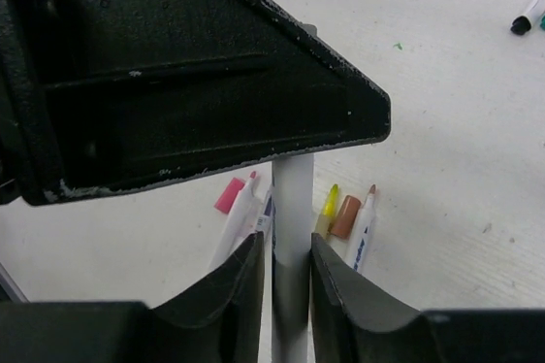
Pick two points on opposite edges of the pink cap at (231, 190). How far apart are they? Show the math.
Actual span ~ 3.0 cm
Endpoints: (220, 210), (238, 179)
Apparent span = sqrt((238 - 220)**2 + (210 - 179)**2) = 36 px
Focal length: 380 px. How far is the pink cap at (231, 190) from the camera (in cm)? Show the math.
Distance = focal length * actual span / apparent span = 380 * 3.0 / 36 = 31.7 cm
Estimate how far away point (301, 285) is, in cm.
12.8
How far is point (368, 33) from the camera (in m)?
0.322
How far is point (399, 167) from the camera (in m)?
0.275
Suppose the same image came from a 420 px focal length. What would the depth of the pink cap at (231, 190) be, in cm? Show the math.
Distance = focal length * actual span / apparent span = 420 * 3.0 / 36 = 35.0 cm
